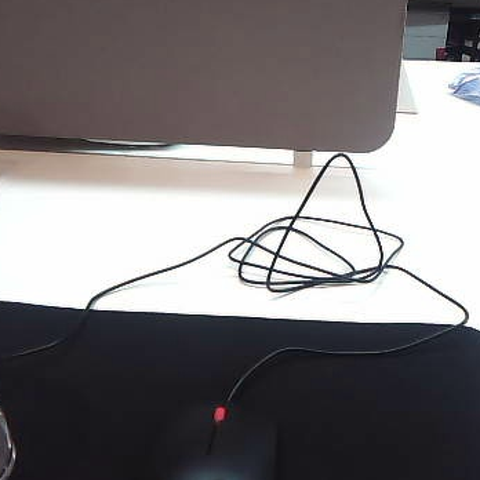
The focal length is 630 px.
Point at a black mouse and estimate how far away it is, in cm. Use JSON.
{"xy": [210, 443], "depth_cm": 28.3}
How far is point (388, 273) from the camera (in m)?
0.502
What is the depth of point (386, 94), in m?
0.683
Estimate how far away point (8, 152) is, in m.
0.753
